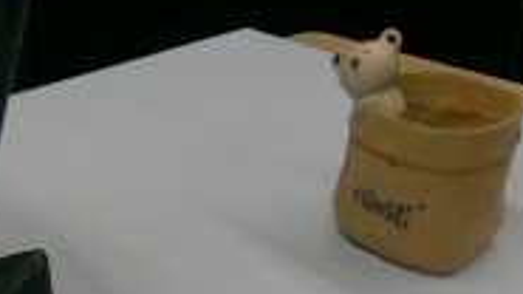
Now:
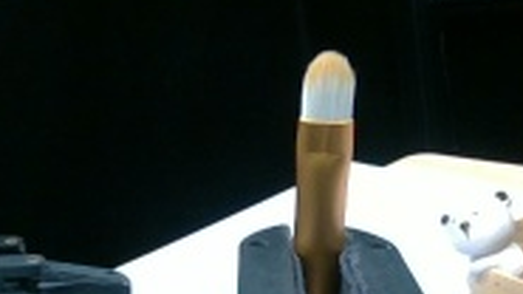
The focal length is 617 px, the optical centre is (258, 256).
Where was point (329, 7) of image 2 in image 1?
out of view
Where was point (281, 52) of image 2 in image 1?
out of view
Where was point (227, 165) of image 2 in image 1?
[116, 28]
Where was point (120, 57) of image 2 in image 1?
out of view
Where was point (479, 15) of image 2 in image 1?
out of view
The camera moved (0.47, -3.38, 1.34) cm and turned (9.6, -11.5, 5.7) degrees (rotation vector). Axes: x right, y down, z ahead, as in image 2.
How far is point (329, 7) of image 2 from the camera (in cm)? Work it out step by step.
Match in image 1: out of view, so can't triangulate
Depth by eye ≈ 141.5 cm
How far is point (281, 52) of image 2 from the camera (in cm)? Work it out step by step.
Match in image 1: out of view, so can't triangulate
Depth by eye ≈ 138.4 cm
